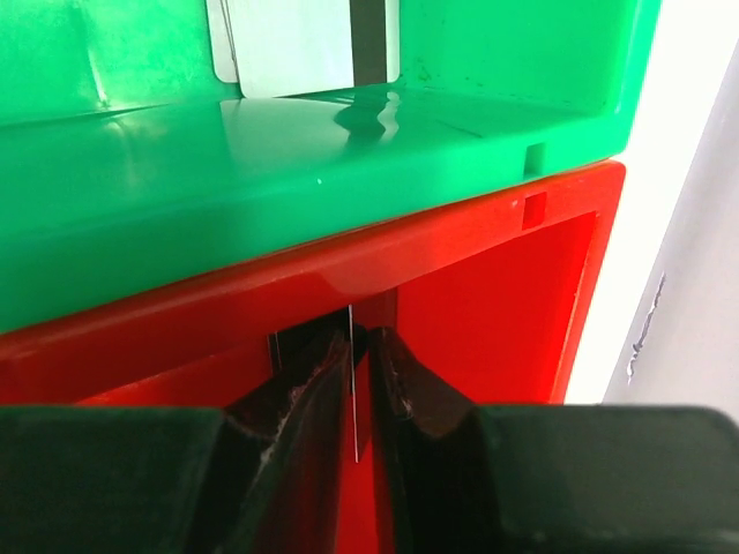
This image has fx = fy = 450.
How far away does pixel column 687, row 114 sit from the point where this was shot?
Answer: roughly 28.7 centimetres
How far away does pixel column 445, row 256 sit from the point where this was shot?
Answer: roughly 7.9 centimetres
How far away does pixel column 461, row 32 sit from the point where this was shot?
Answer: roughly 12.0 centimetres
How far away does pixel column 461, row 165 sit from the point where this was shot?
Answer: roughly 7.5 centimetres
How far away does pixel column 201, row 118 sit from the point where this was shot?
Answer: roughly 10.1 centimetres
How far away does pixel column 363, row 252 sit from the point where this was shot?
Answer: roughly 6.8 centimetres
